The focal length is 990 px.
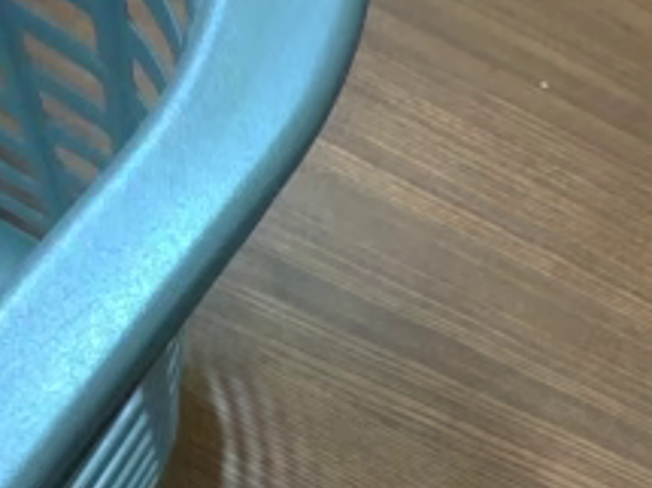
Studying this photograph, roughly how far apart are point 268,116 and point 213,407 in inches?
11.32

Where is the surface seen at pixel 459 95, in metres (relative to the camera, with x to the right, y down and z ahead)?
(0.060, -0.066, 0.445)

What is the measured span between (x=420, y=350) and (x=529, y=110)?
0.124 m

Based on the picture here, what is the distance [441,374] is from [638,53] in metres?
0.187

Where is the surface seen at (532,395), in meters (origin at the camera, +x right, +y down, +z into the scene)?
(0.083, 0.061, 0.392)

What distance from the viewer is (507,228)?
420mm

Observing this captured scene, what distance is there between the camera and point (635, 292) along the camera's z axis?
410mm

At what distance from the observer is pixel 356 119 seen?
0.439 m

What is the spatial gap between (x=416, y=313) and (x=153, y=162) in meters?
0.301

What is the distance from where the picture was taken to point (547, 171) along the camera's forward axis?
43.2cm

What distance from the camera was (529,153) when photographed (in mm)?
435

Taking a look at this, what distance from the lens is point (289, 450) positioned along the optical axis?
38.4 centimetres

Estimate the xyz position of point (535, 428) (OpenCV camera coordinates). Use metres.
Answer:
(0.083, 0.074, 0.387)

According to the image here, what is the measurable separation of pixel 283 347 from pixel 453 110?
0.130 metres

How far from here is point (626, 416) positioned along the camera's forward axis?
1.276 feet

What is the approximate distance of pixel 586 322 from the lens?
0.404 metres

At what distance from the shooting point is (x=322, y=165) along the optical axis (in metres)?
0.430
